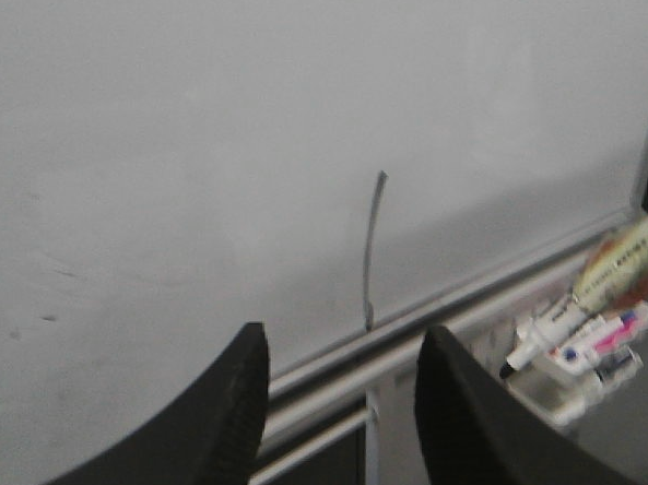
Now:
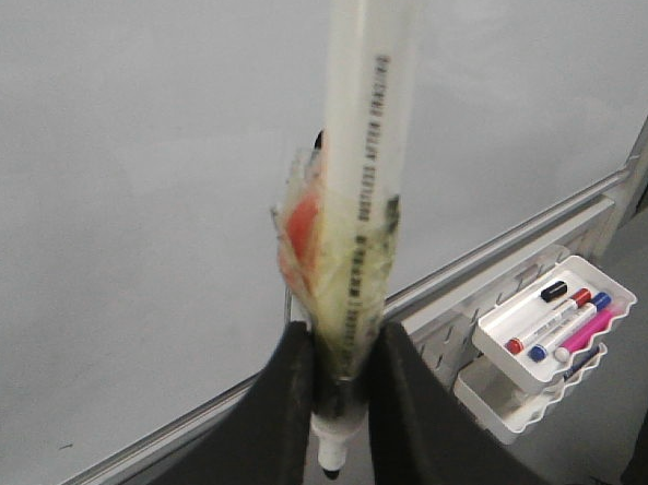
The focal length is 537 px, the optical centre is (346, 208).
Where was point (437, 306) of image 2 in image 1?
[477, 307]
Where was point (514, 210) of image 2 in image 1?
[529, 230]
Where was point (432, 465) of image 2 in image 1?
on the gripper
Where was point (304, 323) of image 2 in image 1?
on the gripper
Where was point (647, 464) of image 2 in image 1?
out of view
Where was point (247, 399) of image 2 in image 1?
on the gripper
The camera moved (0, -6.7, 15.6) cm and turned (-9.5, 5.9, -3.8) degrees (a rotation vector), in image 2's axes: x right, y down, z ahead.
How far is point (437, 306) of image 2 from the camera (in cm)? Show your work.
Match in image 1: (477, 307)
Lens distortion: small
Corrected for the turn = (477, 307) rotated by (9.5, -5.9, 3.8) degrees = (414, 222)
Shift in y = 222 − 306 = -84 px
Pixels from centre = 222 − 208 = 14 px
Depth = (focal length × move down − pixels from centre × move ahead) / shift = (537 × (-6.7) − 14 × 15.6) / (-84) = (-3597.9 − 218.4) / (-84) = -3816.3 / (-84) = 45.4 cm
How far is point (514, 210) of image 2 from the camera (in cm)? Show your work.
Match in image 1: (529, 230)
Lens distortion: small
Corrected for the turn = (529, 230) rotated by (9.5, -5.9, 3.8) degrees = (471, 151)
Shift in y = 151 − 210 = -59 px
Pixels from centre = 151 − 208 = -57 px
Depth = (focal length × move down − pixels from centre × move ahead) / shift = (537 × (-6.7) − (-57) × 15.6) / (-59) = (-3597.9 − (-889.2)) / (-59) = -2708.7 / (-59) = 45.9 cm
